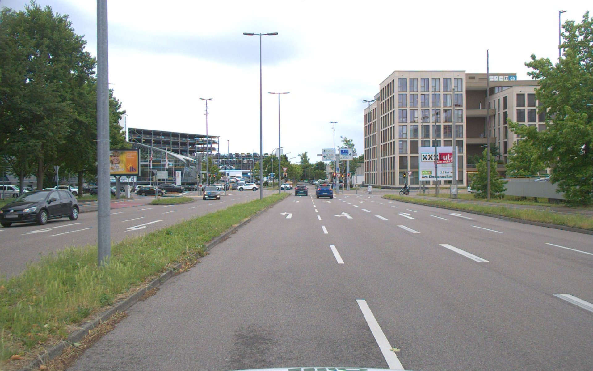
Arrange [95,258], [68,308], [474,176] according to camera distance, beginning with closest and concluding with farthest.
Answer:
1. [68,308]
2. [95,258]
3. [474,176]

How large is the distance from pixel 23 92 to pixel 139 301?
43544 millimetres

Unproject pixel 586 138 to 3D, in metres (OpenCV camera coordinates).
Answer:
(14.60, -2.13, 25.58)

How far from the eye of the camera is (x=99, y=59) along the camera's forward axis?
25.6 ft

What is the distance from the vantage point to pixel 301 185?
68.3 m

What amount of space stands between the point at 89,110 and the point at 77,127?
2.67 m

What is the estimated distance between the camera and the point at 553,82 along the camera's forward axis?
26.5 metres

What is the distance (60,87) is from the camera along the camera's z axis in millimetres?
50325

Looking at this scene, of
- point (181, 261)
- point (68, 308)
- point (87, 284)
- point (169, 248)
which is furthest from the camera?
point (169, 248)

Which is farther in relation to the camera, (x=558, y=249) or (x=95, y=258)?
(x=558, y=249)

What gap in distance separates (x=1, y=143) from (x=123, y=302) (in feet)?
149

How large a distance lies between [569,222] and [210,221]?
41.9 ft

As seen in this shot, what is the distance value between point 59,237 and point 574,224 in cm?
1697

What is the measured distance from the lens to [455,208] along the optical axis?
3039cm

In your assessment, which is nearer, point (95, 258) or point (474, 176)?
point (95, 258)

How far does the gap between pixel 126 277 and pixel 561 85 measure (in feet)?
84.7

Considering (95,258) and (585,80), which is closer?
(95,258)

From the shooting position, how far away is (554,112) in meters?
29.2

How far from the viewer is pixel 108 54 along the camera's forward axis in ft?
25.8

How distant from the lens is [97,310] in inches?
216

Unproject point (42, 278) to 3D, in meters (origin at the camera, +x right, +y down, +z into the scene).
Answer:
(-3.41, 1.20, 6.58)

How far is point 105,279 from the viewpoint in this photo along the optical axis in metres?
6.43

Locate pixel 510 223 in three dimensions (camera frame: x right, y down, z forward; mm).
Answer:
(8604, 1590, 20480)
